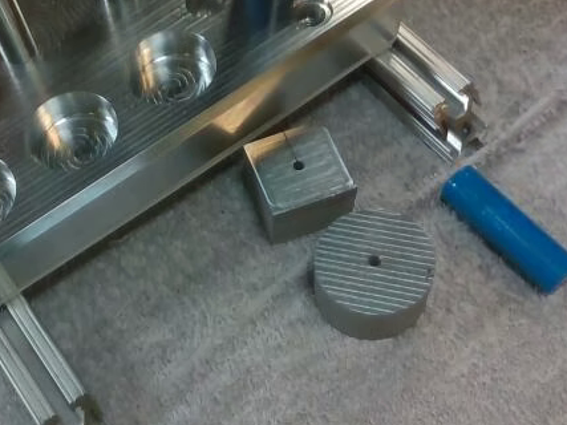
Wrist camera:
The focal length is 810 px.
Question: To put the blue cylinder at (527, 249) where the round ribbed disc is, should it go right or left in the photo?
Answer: left

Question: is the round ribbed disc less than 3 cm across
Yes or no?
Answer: no

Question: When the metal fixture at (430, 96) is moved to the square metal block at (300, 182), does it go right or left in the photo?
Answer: left

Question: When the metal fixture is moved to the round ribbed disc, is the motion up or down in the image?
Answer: down

